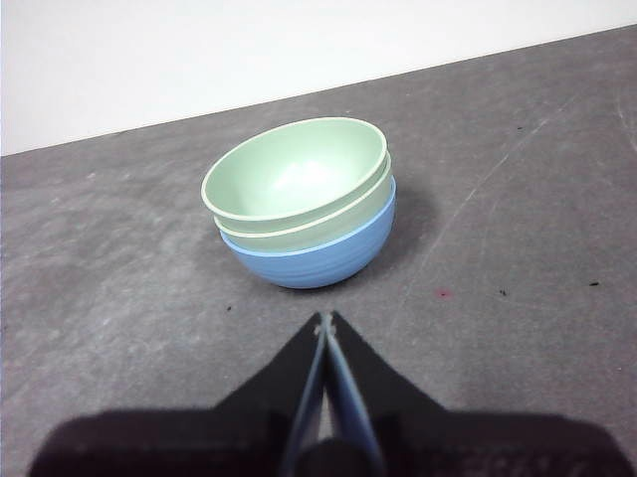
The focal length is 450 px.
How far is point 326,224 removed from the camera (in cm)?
27.7

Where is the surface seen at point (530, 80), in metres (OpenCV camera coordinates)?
(0.256, -0.196, 0.565)

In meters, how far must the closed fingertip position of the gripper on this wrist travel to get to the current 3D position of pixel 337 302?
0.188

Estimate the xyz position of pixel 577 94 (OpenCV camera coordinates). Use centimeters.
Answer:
(27.8, -15.8, 49.9)

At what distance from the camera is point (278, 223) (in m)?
0.272

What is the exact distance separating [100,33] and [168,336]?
2.088ft

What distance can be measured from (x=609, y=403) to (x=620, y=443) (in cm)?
2.1

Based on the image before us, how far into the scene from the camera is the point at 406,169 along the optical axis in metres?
0.456

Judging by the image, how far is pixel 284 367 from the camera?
9.5cm

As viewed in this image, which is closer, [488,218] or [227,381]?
[227,381]

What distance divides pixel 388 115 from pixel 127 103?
1.647 feet

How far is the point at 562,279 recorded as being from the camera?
0.286 metres

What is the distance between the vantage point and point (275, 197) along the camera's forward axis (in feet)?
1.241

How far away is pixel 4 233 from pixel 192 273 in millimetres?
347

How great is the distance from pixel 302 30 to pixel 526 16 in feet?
1.080

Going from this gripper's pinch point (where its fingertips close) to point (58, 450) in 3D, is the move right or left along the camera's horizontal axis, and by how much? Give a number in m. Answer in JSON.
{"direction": "left", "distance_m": 0.031}

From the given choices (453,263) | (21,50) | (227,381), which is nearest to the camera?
(227,381)

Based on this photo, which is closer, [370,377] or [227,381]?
[370,377]

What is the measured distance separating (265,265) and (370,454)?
0.230m

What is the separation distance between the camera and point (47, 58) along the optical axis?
78.2 cm

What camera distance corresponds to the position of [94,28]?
2.434 ft

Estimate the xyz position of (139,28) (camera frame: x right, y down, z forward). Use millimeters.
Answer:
(-303, -340, 732)

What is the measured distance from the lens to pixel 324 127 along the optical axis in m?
0.360

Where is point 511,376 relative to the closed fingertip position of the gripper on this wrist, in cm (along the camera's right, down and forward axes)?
(9.8, 4.8, 10.7)

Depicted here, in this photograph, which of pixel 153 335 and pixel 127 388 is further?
pixel 153 335

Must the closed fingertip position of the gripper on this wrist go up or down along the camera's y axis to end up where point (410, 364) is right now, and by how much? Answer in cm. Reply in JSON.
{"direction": "down", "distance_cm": 4.8}

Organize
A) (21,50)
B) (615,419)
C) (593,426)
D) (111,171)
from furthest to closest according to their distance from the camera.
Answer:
(21,50)
(111,171)
(615,419)
(593,426)
